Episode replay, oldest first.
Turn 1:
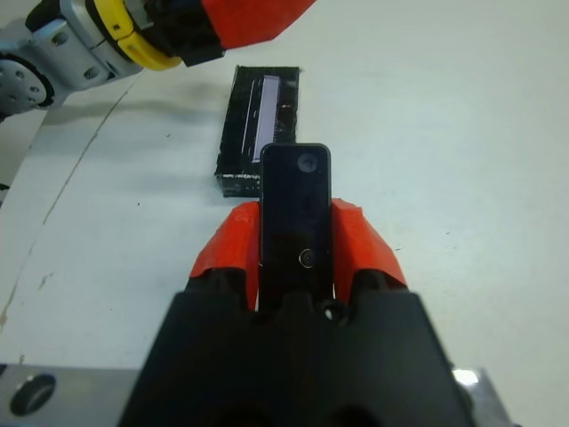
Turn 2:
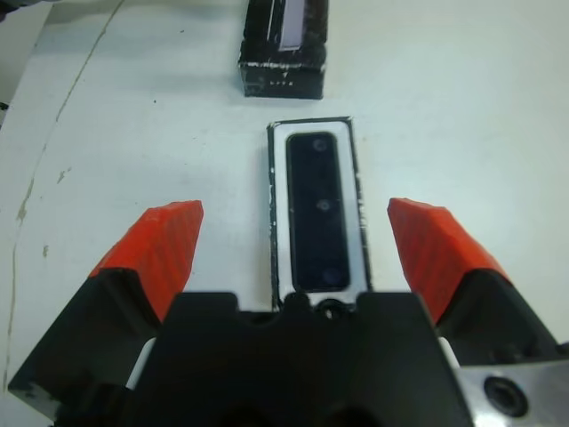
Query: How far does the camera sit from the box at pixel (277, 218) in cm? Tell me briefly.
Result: The depth of the box at pixel (277, 218) is 13.6 centimetres.
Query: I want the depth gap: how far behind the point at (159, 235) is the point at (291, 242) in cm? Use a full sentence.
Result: The depth gap between the point at (159, 235) and the farther point at (291, 242) is 4.8 centimetres.
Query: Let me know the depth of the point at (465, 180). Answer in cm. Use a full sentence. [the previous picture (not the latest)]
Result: Measured from the camera, the point at (465, 180) is 19.4 centimetres away.
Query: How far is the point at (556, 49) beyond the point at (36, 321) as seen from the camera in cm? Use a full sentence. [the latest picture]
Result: From the camera, the point at (556, 49) is more distant than the point at (36, 321) by 4.7 centimetres.
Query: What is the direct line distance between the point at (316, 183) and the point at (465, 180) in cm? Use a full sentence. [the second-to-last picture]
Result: The point at (316, 183) and the point at (465, 180) sit about 14.2 centimetres from each other.
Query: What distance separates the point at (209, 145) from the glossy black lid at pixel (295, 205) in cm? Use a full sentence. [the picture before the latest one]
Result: A string stretched from the point at (209, 145) to the glossy black lid at pixel (295, 205) would measure 13.6 centimetres.
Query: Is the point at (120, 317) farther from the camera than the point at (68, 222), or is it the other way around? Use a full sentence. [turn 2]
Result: When the point at (120, 317) and the point at (68, 222) are compared by camera distance, the farther is the point at (68, 222).
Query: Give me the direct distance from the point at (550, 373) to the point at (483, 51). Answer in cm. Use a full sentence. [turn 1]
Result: Measured in 3D, the distance from the point at (550, 373) to the point at (483, 51) is 28.0 centimetres.
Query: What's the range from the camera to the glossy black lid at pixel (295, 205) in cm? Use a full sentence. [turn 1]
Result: The estimated depth of the glossy black lid at pixel (295, 205) from the camera is 11.3 centimetres.
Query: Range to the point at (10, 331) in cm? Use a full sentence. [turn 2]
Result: In camera coordinates, the point at (10, 331) has a depth of 13.8 centimetres.
